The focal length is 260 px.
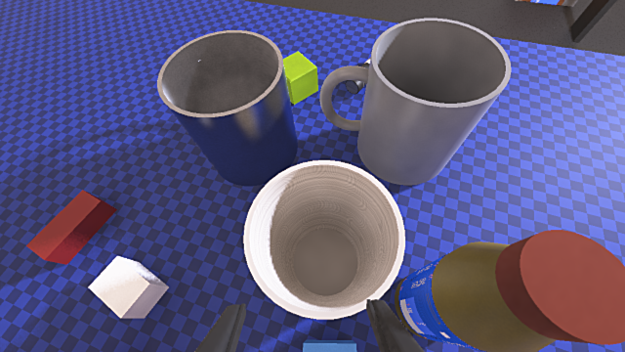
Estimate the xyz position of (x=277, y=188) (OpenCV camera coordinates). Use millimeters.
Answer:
(-20, 7, 151)

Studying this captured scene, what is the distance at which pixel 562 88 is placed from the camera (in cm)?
28.2

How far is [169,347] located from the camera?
0.618 ft

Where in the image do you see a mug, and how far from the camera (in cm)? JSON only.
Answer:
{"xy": [427, 72], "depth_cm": 22.7}

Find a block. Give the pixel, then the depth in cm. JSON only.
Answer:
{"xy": [128, 288], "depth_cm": 18.5}

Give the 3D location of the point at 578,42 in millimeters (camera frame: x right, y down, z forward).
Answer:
(1580, -791, 1554)

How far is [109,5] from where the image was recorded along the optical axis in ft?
1.37

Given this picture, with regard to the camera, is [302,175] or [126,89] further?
[126,89]

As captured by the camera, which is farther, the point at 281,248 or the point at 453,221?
the point at 453,221

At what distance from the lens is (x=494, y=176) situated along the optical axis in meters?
0.24

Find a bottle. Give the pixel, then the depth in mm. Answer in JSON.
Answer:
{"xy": [517, 291], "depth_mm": 77}

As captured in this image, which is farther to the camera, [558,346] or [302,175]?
[558,346]

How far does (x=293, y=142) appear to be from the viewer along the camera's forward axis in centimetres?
24.2

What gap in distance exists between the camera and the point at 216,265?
21.4 centimetres

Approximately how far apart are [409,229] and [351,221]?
61 mm

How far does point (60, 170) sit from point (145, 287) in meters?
0.18

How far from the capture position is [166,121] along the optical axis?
29.2cm

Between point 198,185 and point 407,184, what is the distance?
0.20m

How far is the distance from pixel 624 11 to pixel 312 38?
8.323 feet

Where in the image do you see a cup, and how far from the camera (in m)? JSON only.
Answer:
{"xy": [324, 240], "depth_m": 0.215}

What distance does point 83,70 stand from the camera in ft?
1.12
